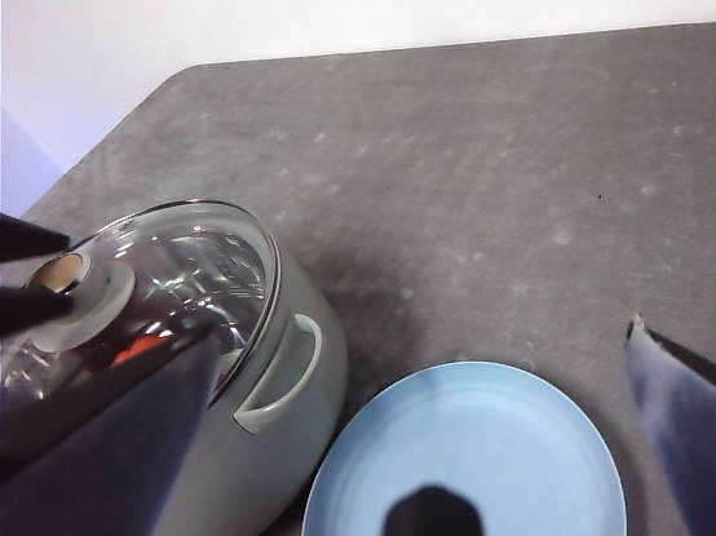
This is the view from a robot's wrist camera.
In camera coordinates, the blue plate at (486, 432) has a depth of 40.8 centimetres.
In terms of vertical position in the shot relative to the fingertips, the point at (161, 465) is further down.
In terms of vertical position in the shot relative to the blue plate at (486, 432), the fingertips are further up.
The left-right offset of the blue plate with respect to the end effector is 4.4 centimetres to the right.
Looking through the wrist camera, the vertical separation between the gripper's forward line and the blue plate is 21.0 centimetres down.
